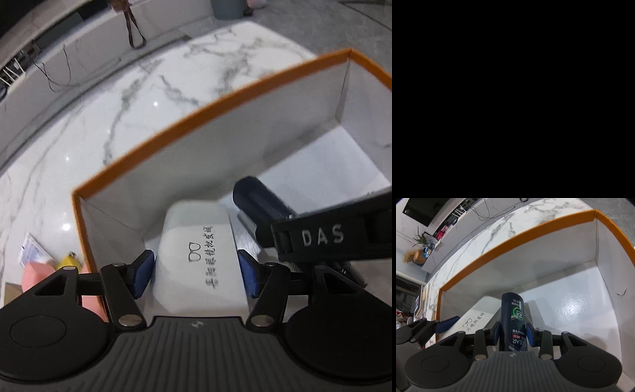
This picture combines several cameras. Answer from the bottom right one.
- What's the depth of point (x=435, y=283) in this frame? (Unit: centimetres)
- 56.6 cm
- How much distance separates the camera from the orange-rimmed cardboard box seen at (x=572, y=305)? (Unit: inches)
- 6.9 in
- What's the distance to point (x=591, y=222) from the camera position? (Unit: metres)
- 0.095 m
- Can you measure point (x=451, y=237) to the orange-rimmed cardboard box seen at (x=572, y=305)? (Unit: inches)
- 80.2 in
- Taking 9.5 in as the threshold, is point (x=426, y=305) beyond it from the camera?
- Yes
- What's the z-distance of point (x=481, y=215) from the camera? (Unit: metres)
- 1.253 m
